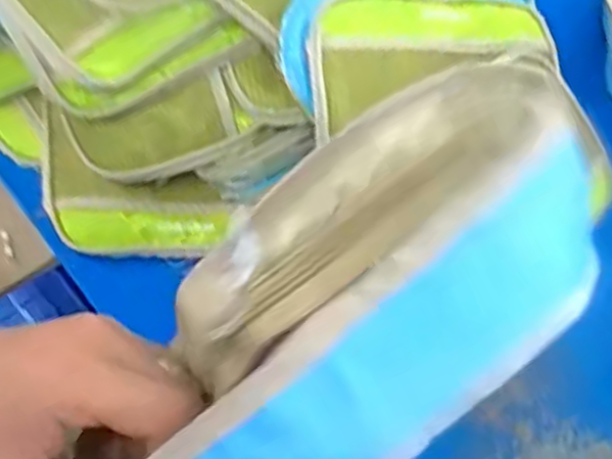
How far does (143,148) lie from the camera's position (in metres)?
0.463

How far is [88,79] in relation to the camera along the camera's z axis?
0.437 metres

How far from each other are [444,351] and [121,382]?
128mm

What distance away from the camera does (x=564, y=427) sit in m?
0.456

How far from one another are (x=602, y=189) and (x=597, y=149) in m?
0.030

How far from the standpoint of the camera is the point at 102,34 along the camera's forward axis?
0.436 m

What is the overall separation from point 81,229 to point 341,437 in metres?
0.331

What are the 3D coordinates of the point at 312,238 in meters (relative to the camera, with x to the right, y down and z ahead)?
(0.003, 0.005, 0.299)

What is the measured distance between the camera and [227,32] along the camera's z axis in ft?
1.495

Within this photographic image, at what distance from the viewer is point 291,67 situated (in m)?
0.452

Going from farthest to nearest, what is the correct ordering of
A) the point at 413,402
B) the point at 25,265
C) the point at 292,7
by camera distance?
the point at 25,265
the point at 292,7
the point at 413,402

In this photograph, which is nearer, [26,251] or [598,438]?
[598,438]

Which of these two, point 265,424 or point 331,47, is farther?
point 331,47

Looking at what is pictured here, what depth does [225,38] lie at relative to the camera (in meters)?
0.457

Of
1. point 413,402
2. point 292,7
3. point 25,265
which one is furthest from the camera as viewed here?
point 25,265

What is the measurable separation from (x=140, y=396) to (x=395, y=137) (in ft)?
0.481

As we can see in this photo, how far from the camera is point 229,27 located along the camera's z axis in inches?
17.92

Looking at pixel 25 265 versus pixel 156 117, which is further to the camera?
pixel 25 265

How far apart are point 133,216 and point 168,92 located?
0.089 meters

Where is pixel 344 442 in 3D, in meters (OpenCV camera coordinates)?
(0.013, 0.071, 0.223)

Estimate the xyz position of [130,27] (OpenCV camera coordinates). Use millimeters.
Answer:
(-103, -118, 438)

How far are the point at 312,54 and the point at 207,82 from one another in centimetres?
6.8

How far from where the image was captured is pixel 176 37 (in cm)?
44.4
